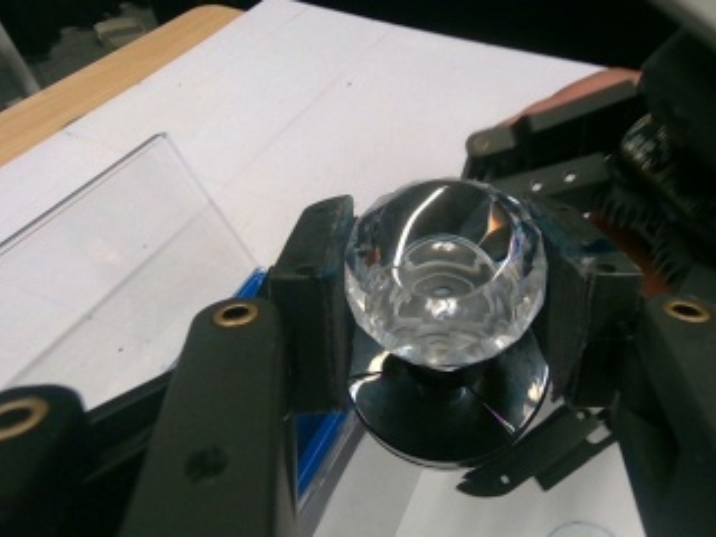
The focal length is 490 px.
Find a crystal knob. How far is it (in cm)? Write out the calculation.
Pixel: (444, 271)
Opposite edges: (446, 180), (446, 370)
Size in pixels = 370 - 180 = 190 px
Real size ~ 3.6 cm
Depth = focal length * real size / size in pixels = 490 * 3.6 / 190 = 9.3 cm
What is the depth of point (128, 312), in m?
0.258
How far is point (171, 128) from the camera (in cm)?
36.9
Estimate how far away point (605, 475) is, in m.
0.212
